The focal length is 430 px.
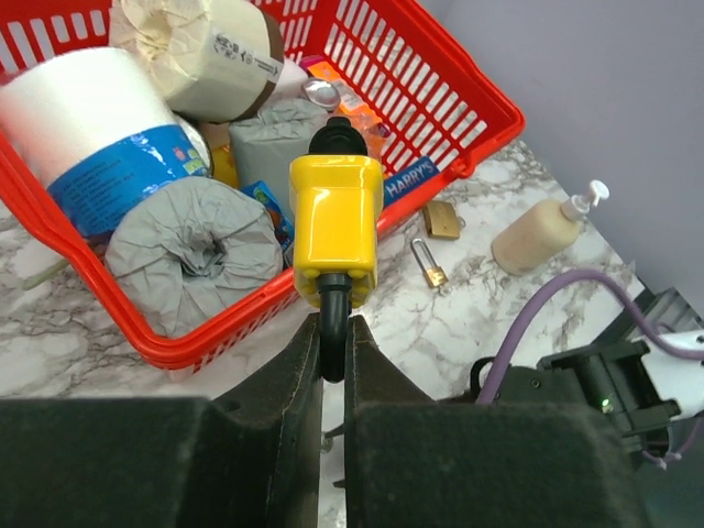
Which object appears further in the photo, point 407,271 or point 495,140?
point 407,271

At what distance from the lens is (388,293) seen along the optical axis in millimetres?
595

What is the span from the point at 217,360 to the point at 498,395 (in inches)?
12.30

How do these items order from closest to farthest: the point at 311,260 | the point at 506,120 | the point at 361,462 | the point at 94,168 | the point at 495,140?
the point at 361,462 → the point at 311,260 → the point at 94,168 → the point at 495,140 → the point at 506,120

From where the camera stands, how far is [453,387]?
56.4 cm

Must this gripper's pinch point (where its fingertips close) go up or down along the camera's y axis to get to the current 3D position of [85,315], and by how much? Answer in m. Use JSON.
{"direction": "down", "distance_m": 0.029}

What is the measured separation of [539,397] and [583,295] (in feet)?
1.75

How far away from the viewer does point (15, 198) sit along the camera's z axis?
0.794ft

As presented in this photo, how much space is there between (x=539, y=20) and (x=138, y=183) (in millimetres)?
839

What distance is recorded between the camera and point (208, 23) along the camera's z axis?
0.34 meters

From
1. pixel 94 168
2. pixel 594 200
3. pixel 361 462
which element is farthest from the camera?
pixel 594 200

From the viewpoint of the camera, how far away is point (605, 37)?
747 millimetres

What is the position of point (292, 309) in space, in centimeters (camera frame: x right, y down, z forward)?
(-7.8, 5.0, 53.3)

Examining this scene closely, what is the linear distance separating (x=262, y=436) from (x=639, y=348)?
0.37 m

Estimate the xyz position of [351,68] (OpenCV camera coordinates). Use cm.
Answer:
(-0.5, -28.2, 60.3)

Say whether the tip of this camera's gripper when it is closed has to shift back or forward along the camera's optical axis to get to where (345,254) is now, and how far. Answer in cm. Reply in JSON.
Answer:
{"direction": "back", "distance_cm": 3.3}

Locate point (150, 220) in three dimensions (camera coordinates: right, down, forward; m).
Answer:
(-0.132, -0.031, 0.275)

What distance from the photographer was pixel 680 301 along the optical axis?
0.81m

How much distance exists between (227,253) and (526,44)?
32.67 inches

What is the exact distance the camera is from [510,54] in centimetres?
88.4

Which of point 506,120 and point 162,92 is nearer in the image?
point 162,92

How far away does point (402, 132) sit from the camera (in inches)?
22.36

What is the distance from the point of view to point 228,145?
0.52 metres

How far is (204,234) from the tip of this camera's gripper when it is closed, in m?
0.17

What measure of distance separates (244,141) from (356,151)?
29.9 centimetres

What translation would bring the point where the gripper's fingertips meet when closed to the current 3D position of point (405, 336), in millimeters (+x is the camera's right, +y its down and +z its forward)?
(73, 70, 424)

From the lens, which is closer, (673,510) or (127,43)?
(127,43)
